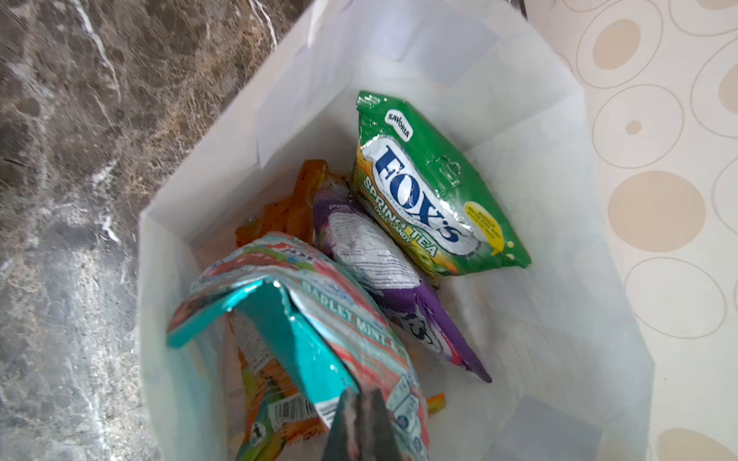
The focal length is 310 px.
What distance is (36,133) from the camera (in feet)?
0.883

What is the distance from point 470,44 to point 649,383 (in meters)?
0.154

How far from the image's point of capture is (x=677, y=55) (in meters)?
0.386

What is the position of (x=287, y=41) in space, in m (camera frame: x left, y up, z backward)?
(0.025, 0.054, -0.092)

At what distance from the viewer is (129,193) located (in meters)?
0.291

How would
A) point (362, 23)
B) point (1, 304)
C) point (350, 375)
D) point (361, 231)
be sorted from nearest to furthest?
point (350, 375) → point (362, 23) → point (361, 231) → point (1, 304)

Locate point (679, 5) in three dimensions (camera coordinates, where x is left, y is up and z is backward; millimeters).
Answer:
(-372, 254, -377)

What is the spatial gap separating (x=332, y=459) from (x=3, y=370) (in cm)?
35.5

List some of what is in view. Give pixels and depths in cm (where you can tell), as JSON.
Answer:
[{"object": "Barley Mint packet", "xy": [349, 317]}, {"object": "Spring Tea packet", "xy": [430, 185], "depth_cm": 17.1}]

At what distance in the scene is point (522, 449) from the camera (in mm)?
158

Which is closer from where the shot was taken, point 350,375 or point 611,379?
point 350,375

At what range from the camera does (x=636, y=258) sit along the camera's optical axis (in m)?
0.458

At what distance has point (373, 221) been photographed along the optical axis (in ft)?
0.718

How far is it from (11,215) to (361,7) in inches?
13.69

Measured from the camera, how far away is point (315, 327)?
0.315ft

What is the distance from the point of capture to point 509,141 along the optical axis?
16.4cm

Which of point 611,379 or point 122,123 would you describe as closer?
point 611,379

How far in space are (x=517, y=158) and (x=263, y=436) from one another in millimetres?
191
